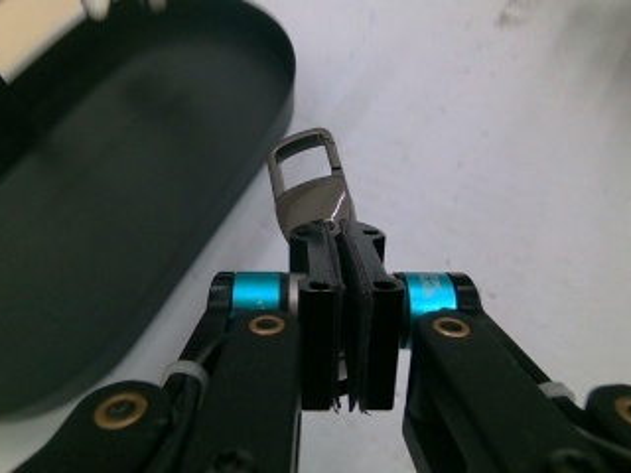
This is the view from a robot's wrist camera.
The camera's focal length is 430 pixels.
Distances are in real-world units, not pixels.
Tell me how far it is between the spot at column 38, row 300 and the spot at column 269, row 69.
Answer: My estimate is 0.205 m.
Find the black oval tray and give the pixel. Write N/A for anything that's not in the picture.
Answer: column 71, row 227
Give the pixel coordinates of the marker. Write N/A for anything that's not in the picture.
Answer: N/A
